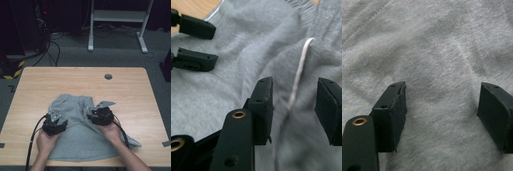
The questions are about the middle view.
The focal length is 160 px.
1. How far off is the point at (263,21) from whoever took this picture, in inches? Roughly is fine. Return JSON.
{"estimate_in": 8}
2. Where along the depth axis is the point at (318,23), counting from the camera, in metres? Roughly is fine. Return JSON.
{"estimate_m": 0.18}
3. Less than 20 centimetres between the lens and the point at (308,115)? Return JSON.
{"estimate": true}
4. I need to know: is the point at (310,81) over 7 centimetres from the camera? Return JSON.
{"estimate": true}
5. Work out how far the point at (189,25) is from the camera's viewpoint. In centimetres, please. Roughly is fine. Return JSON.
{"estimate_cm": 20}
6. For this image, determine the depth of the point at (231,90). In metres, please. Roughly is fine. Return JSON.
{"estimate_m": 0.17}
